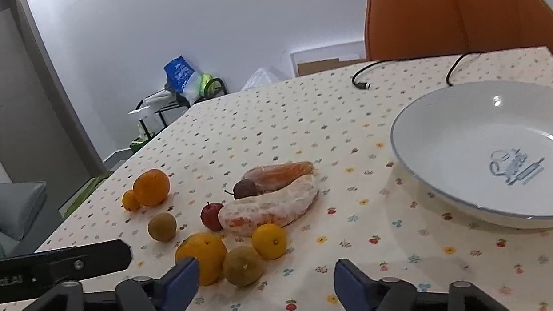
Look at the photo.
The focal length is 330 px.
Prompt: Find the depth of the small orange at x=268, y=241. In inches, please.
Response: 8.9 in, roughly.

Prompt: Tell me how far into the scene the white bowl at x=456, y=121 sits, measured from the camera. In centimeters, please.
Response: Close to 27.6 cm.

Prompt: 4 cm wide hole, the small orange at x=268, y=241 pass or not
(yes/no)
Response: yes

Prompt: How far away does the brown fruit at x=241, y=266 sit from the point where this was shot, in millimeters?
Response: Approximately 214 mm.

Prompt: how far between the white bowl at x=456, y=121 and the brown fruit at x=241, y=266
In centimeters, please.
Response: Straight line: 23.5 cm.

